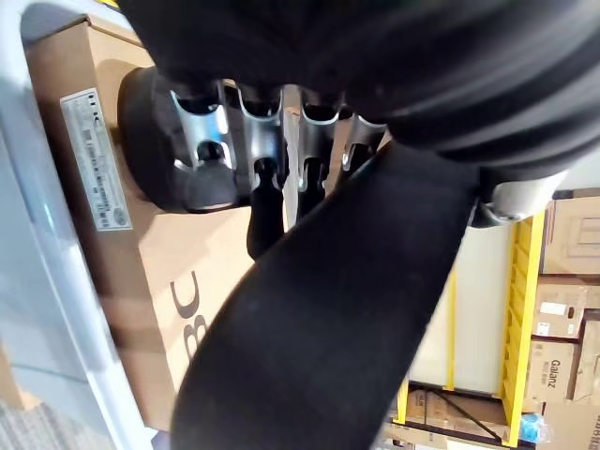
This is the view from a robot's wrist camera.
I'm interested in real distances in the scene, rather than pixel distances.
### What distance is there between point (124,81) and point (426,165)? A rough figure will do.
29cm

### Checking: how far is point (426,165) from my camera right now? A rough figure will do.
10cm

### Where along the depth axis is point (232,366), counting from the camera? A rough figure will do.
7cm

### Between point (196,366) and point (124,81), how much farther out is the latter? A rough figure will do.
19cm

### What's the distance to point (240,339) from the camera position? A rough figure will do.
7cm

